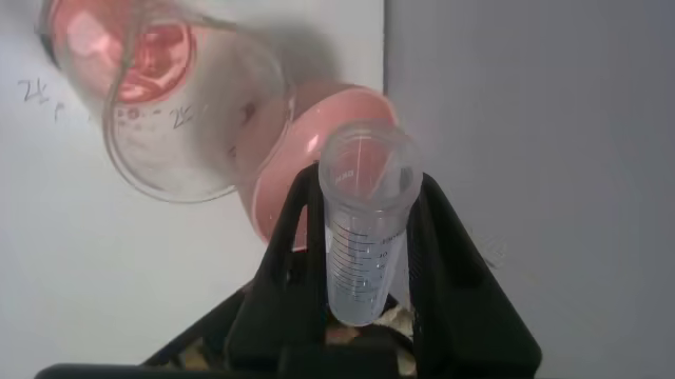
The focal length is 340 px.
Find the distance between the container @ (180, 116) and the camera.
239 mm
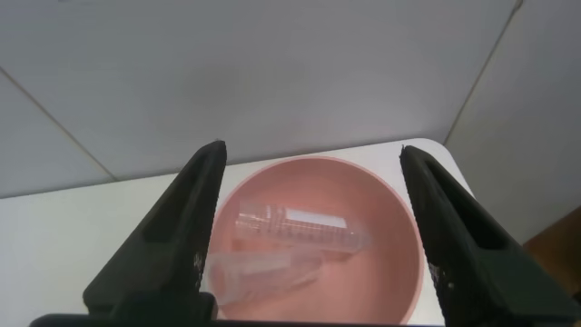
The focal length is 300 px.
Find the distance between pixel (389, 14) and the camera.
222 mm
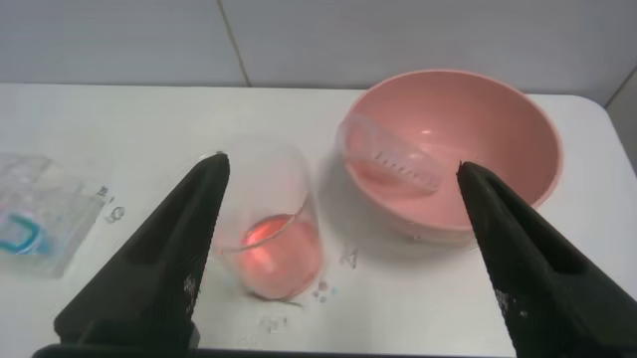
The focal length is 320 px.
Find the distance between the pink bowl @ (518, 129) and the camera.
249 mm
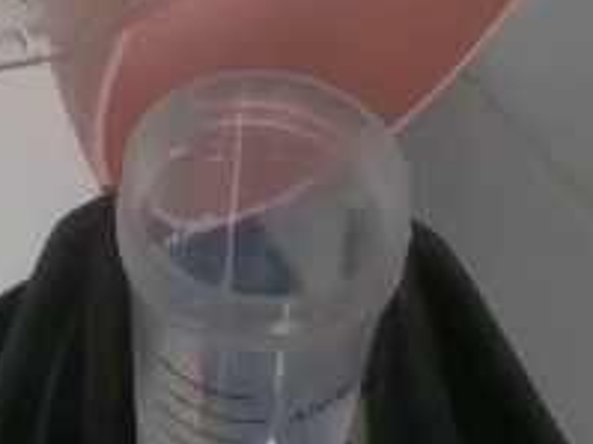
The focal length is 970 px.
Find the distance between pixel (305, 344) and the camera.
106 mm
